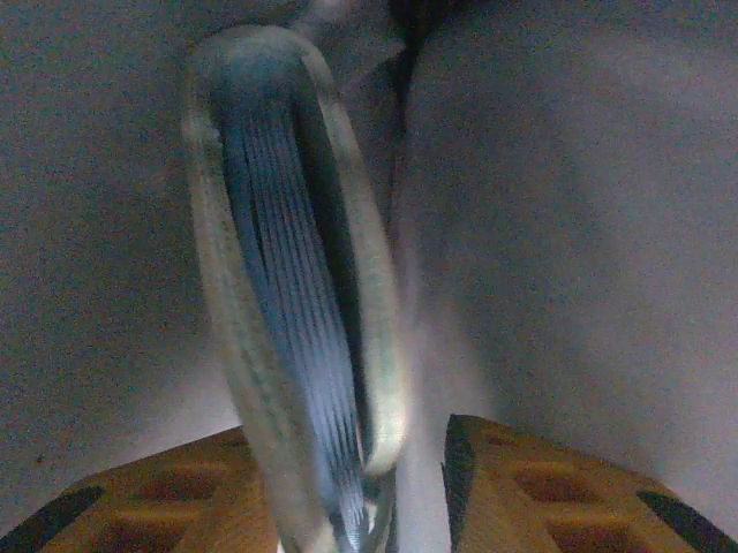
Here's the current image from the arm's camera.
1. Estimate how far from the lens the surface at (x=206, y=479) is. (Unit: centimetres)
Somewhere near 7.1 cm.
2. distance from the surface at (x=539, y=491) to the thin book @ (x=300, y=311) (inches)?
Roughly 1.9 in.
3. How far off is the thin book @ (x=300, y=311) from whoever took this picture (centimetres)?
It's about 7.1 cm away.
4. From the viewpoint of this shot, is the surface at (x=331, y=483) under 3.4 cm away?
No
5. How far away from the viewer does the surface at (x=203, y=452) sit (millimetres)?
74 mm, roughly.
